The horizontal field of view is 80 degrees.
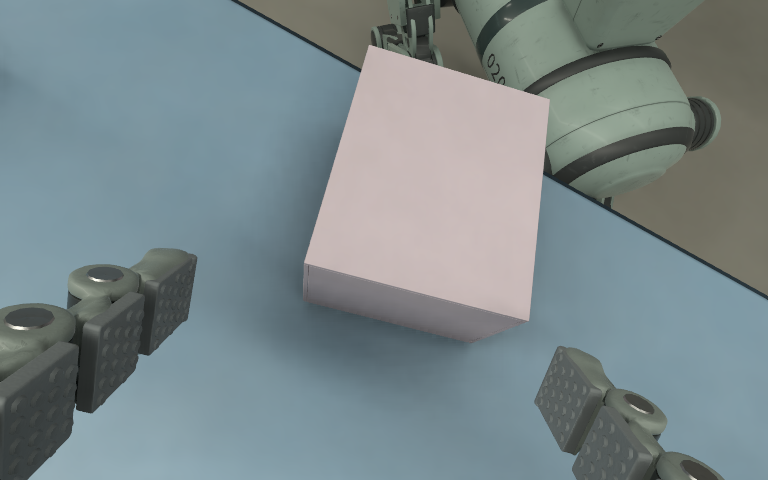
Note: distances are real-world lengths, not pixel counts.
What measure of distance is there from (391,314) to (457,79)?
11.4 centimetres

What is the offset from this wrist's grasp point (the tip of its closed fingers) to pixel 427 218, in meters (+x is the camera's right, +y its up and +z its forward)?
(0.021, 0.038, 0.039)

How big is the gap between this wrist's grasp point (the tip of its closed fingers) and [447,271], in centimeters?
4.6

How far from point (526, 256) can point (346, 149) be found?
0.284ft

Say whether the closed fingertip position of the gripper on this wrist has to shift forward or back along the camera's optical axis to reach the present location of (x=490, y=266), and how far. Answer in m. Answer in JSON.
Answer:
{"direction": "forward", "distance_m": 0.036}

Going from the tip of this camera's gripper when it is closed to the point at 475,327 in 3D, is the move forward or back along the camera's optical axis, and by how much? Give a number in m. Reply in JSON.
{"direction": "forward", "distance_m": 0.058}

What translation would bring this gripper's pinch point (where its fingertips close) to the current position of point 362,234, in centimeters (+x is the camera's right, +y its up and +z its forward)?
(-0.5, 3.1, 3.2)

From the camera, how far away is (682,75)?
1.422m

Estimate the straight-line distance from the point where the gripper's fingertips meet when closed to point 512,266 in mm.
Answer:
69

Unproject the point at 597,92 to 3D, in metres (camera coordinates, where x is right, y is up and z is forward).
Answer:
(0.283, 0.196, 0.605)

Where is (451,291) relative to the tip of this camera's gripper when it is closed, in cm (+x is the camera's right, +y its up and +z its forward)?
(2.9, 0.9, 3.0)

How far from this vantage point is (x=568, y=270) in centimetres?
26.2

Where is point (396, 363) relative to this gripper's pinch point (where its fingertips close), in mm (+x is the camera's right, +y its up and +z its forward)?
(9, -32, 81)

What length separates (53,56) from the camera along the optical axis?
0.253 meters

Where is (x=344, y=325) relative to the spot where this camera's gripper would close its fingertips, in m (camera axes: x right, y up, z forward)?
(-0.017, -0.014, 0.083)

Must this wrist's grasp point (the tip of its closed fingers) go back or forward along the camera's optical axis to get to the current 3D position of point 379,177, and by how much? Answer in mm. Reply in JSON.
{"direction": "forward", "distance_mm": 41}

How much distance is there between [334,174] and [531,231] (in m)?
0.085

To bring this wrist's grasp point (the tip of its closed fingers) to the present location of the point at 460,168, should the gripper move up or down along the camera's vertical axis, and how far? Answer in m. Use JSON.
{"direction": "up", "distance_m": 0.060}

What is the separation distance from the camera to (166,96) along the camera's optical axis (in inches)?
10.10

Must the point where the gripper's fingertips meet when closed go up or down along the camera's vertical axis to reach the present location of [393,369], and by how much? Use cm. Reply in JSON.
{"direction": "down", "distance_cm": 3.5}
